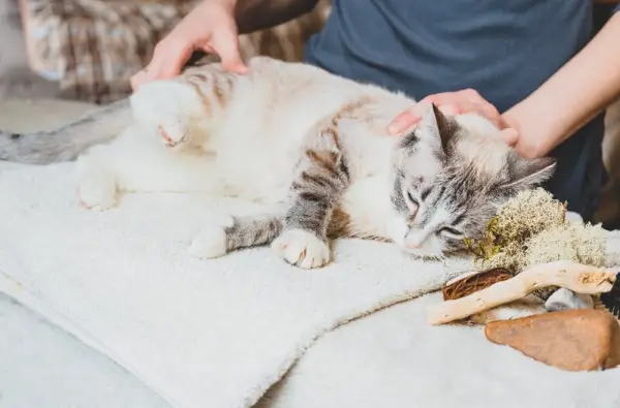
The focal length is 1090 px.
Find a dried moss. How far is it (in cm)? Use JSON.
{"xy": [536, 236], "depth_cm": 91.3}
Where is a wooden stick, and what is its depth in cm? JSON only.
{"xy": [525, 287], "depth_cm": 86.4}
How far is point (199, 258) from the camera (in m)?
0.954
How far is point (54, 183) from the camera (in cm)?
108.0
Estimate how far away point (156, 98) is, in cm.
112.2
